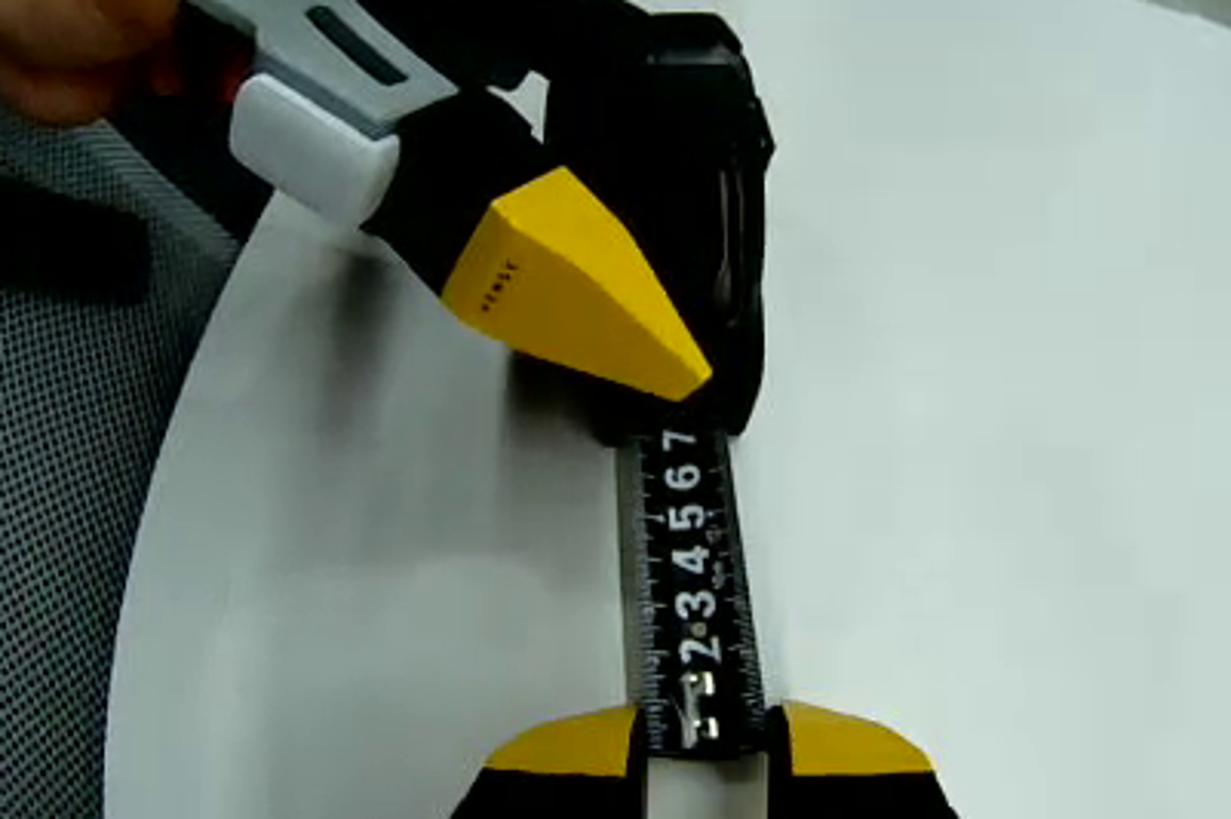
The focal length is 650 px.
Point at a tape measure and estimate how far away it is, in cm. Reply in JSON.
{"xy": [692, 633], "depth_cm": 11.5}
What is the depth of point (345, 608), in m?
0.14
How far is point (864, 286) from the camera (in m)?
0.19
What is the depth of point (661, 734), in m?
0.10
